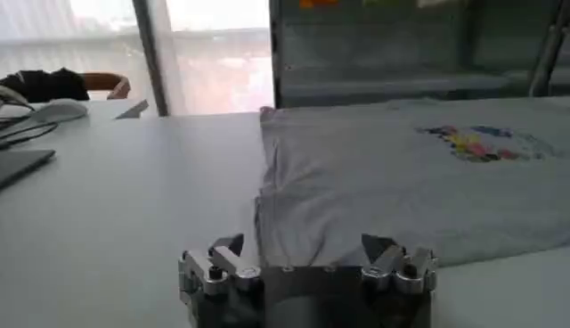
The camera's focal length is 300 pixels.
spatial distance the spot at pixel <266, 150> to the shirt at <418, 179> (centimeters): 21.3
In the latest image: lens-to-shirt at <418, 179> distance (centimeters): 34.1
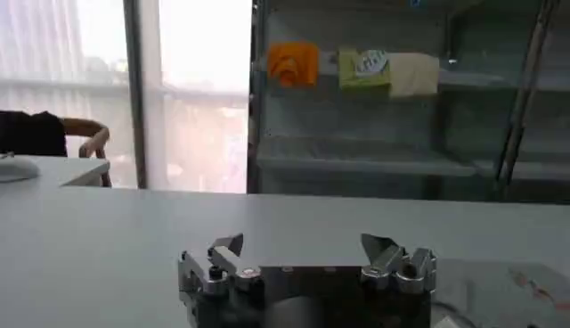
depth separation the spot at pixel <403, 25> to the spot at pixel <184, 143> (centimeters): 31.0
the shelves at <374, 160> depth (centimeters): 121.9
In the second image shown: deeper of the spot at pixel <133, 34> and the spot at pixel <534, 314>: spot at pixel <133, 34>
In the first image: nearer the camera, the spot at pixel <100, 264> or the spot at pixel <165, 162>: spot at pixel <100, 264>
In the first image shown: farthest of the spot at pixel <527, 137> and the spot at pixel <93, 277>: spot at pixel <527, 137>
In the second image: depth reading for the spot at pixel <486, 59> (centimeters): 118.4
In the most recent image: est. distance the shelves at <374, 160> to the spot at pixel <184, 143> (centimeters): 109.6
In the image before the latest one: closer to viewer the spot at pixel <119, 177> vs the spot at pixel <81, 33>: spot at pixel <119, 177>
